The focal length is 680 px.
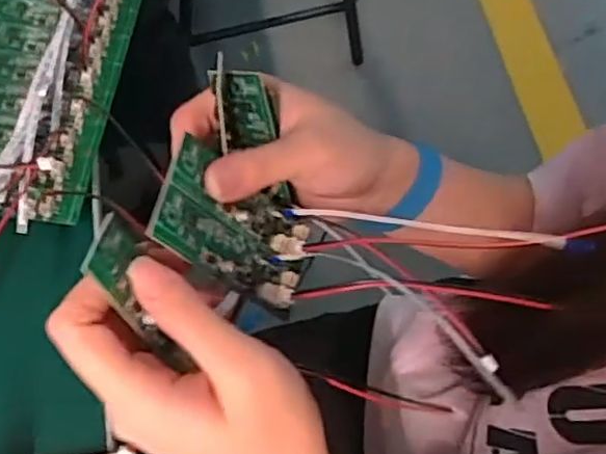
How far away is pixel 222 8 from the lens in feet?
4.307

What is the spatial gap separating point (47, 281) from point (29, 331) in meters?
0.028

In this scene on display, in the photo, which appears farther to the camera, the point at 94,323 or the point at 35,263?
the point at 35,263

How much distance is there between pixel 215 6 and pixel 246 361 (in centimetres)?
119.2

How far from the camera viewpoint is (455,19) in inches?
74.03

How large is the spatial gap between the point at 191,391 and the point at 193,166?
0.274 ft

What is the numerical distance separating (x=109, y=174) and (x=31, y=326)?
743mm

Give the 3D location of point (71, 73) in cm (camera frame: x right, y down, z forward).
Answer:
(-13.7, -9.0, 38.5)

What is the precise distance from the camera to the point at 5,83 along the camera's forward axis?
0.380 m

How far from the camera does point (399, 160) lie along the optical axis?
1.040ft

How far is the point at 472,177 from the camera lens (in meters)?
0.375

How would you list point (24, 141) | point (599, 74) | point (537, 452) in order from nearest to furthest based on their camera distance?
1. point (537, 452)
2. point (24, 141)
3. point (599, 74)

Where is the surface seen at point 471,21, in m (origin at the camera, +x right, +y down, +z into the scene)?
(0.450, -0.559, 1.898)

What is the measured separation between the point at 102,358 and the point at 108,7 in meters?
0.269

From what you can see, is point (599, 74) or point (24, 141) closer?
point (24, 141)

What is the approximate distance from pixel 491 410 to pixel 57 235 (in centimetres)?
23.3

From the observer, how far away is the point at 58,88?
14.14 inches

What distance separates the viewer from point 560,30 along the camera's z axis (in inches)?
52.18

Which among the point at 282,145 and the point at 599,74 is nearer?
the point at 282,145

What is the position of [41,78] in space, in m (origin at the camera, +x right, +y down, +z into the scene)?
(-0.141, -0.080, 0.350)

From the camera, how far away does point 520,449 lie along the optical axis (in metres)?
0.309

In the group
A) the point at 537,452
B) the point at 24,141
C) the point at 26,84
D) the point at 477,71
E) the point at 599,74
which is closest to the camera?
the point at 537,452

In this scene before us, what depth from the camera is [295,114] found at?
0.938 ft
